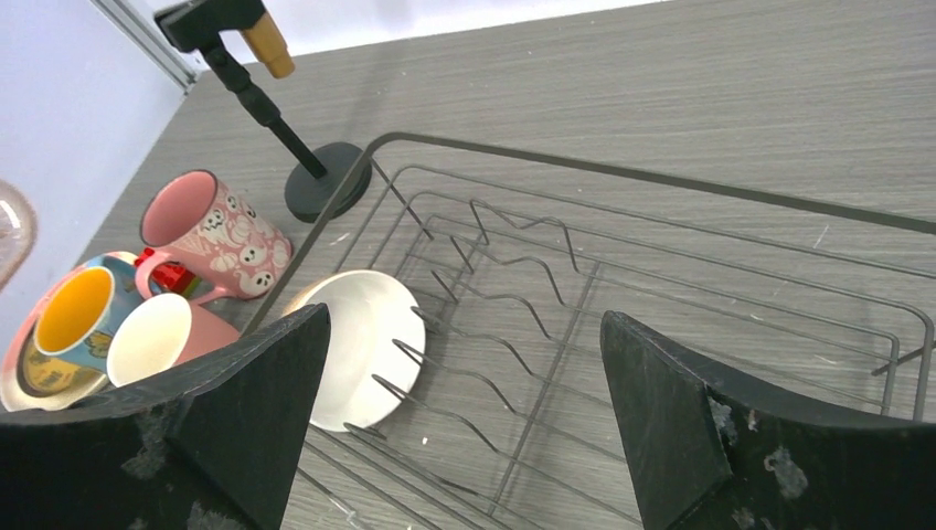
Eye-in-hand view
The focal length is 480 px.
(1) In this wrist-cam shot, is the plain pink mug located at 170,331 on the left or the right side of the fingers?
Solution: left
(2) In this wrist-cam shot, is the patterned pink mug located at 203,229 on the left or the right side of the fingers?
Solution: left
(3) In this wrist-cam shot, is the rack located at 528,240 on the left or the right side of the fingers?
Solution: right
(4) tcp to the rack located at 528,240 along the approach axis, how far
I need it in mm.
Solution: 211 mm
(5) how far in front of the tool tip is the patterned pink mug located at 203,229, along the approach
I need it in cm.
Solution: 21.1 cm
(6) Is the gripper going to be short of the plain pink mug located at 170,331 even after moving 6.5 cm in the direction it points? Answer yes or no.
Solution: yes
